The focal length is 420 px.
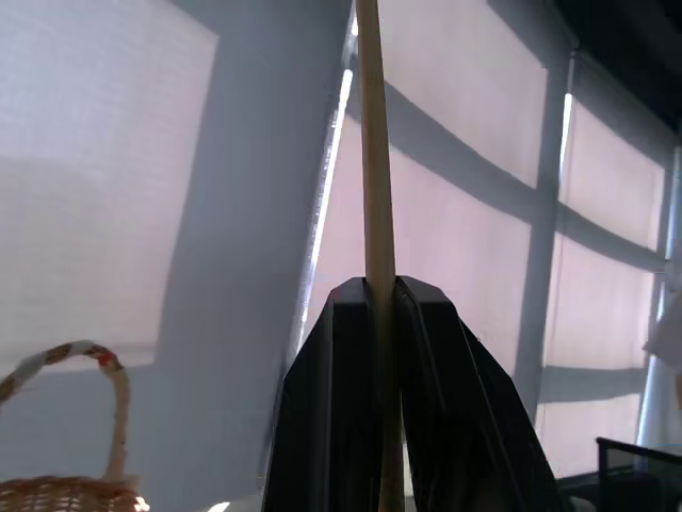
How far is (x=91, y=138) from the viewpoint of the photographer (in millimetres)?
700

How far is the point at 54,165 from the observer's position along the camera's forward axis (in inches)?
26.04

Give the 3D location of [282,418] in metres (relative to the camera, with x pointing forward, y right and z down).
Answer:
(0.064, -0.008, 0.024)

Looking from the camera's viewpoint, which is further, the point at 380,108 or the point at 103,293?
the point at 103,293

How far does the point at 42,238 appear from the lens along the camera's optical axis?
0.654m

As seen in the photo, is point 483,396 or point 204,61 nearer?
point 483,396

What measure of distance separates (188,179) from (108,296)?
254 millimetres

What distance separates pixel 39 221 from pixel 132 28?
0.368m

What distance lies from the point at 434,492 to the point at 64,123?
80.1 centimetres

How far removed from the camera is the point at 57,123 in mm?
668

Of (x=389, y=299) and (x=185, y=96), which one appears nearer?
(x=389, y=299)

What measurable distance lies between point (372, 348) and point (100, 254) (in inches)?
30.22

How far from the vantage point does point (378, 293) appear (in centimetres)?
8.9

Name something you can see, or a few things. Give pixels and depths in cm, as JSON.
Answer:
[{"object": "wooden chopstick", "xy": [372, 161], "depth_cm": 9.7}]

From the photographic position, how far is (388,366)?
3.33 inches

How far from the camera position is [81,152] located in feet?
2.261

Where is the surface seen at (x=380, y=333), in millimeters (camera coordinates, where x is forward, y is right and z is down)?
(86, 9, 15)

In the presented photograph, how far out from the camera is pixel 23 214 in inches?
25.08
